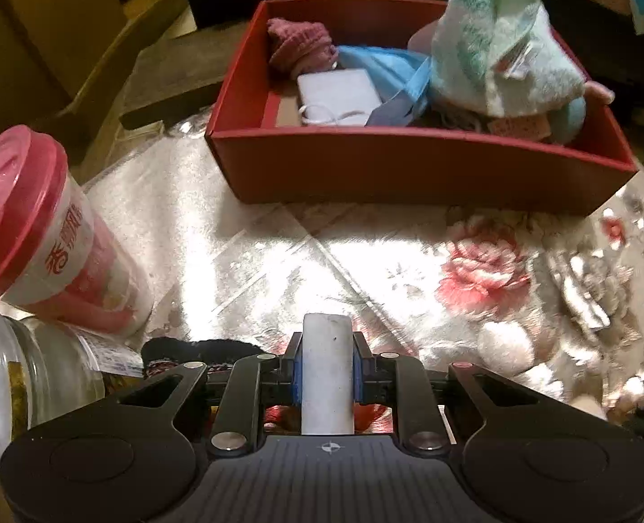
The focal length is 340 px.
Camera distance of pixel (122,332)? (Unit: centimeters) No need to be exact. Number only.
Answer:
18
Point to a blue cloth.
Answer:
(385,67)
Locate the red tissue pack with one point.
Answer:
Not in this picture
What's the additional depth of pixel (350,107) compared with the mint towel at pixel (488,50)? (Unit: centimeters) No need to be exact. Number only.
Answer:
6
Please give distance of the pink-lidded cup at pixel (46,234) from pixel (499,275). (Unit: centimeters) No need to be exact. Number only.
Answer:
24
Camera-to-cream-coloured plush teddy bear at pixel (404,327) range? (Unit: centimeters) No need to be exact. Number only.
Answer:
Not in view
